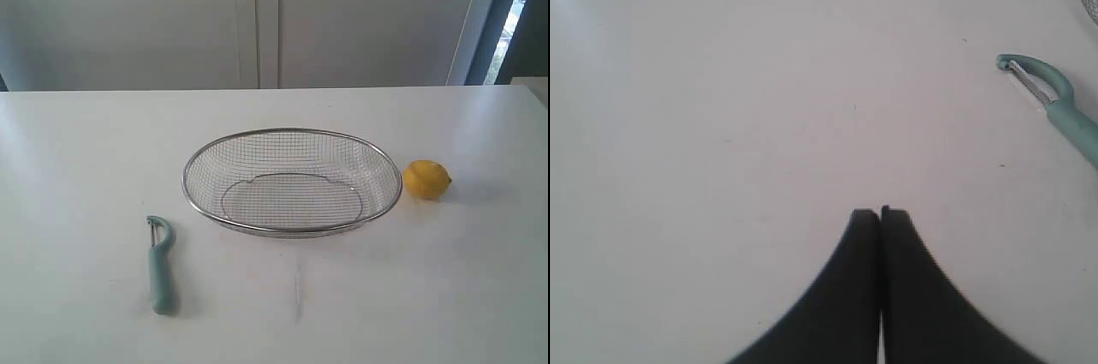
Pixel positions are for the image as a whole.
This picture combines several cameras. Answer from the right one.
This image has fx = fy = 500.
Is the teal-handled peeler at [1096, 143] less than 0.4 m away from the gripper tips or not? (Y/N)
Y
